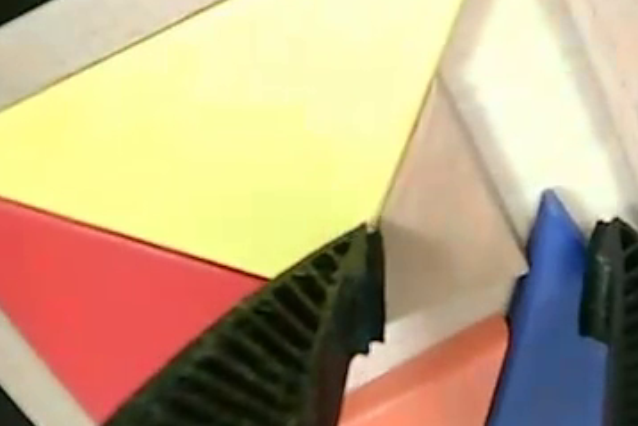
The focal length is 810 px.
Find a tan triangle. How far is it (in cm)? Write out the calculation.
Pixel: (455, 261)
Opposite edges: (384, 234), (524, 263)
Span in the image = sqrt((524 - 384)^2 + (263 - 234)^2) = 143 px
Actual span ≈ 2.4 cm
Distance = focal length * actual span / span in the image = 810 * 2.4 / 143 = 13.6 cm
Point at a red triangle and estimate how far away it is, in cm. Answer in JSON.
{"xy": [107, 305], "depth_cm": 13.8}
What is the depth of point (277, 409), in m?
0.092
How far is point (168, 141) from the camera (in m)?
0.126
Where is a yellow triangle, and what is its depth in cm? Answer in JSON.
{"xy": [237, 139], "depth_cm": 12.6}
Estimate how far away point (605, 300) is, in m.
0.117
